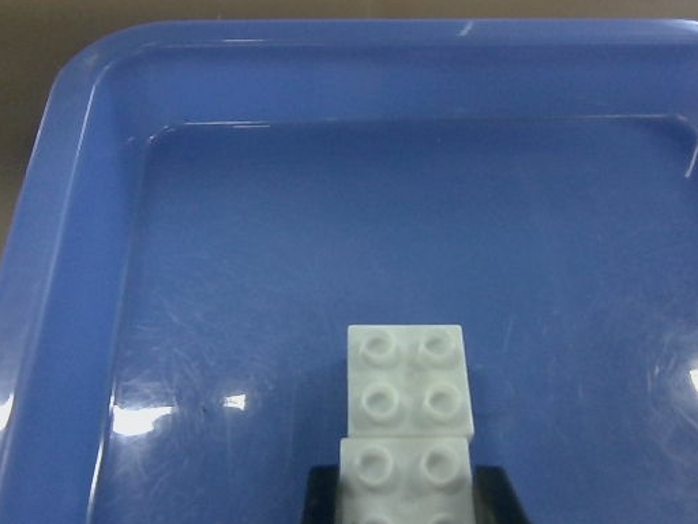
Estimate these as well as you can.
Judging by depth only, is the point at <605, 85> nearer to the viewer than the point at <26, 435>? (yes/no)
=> no
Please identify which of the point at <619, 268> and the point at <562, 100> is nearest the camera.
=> the point at <619, 268>
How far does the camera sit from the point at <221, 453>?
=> 17.1 cm
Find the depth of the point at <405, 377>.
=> 16.6 cm
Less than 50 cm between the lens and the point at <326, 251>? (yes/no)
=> yes
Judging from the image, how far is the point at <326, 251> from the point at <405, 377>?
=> 6.2 cm
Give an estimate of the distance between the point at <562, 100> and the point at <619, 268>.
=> 7.6 cm
